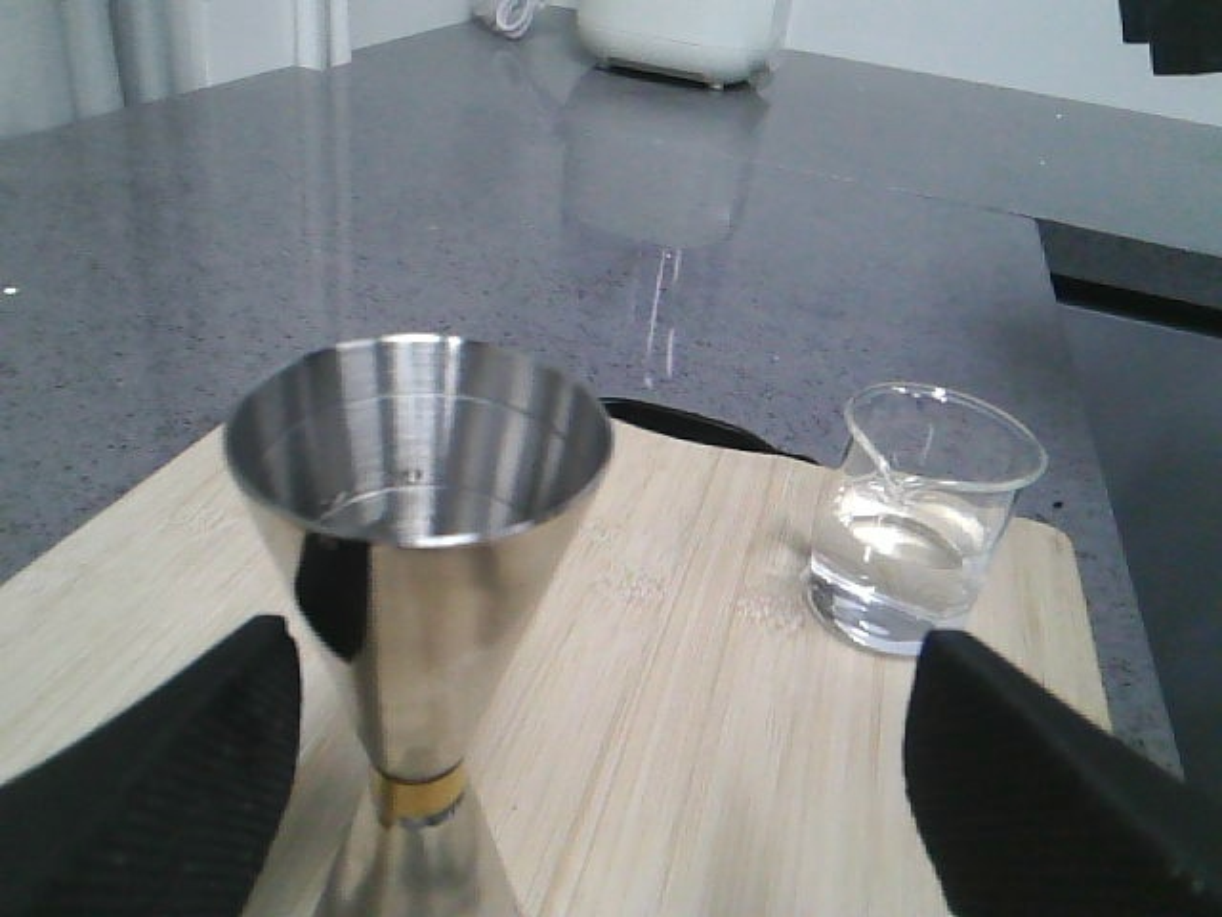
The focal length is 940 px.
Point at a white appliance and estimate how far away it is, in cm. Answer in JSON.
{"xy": [715, 42], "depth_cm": 92.3}
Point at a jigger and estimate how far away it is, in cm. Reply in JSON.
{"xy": [417, 472], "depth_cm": 14.2}
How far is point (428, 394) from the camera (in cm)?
14.2
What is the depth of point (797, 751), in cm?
22.5
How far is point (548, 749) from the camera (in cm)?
21.7
